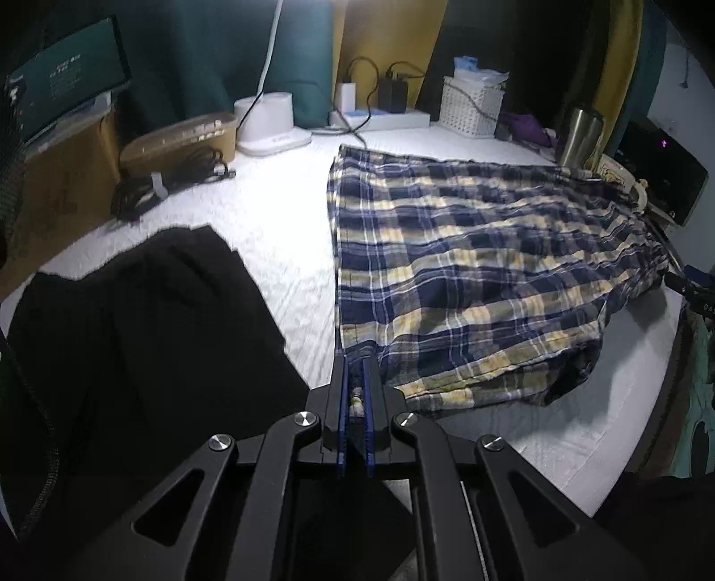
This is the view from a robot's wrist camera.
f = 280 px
Distance of the white counter at pixel (x=277, y=233) from the lens? No need to be exact. Answer: Approximately 21 cm.
Distance of pixel (x=284, y=319) from the lens? No need to be exact. Answer: Approximately 16 cm.
Distance of pixel (x=472, y=336) from the lens? No need to be exact. Answer: Approximately 14 cm.
Distance of pixel (x=320, y=518) from the lens? No need to be exact. Answer: Approximately 9 cm.
Distance of pixel (x=188, y=292) from the lens? No need to be exact. Answer: Approximately 15 cm.
Distance of pixel (x=292, y=262) from the lens? No need to be exact. Answer: Approximately 19 cm.
For this image, determine the depth of pixel (x=519, y=267). No need to be exact. Answer: Roughly 18 cm.
